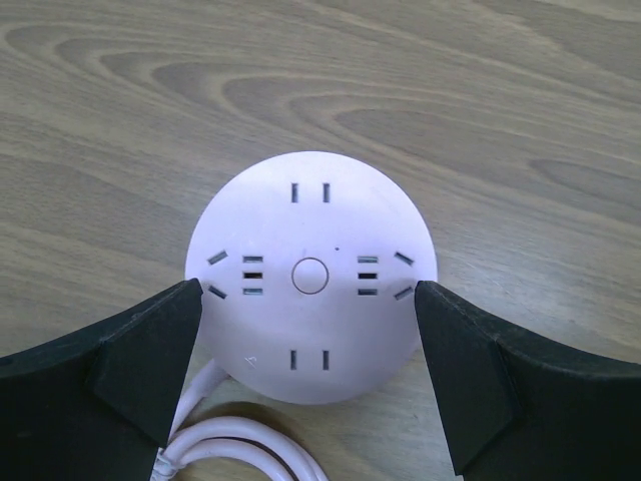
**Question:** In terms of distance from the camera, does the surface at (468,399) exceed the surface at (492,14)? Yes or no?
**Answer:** No

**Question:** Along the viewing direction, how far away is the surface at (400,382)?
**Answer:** 17.9 centimetres

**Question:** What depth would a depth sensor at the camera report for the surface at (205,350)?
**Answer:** 18.3 centimetres

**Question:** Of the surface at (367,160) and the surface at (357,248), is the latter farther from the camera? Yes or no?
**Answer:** No

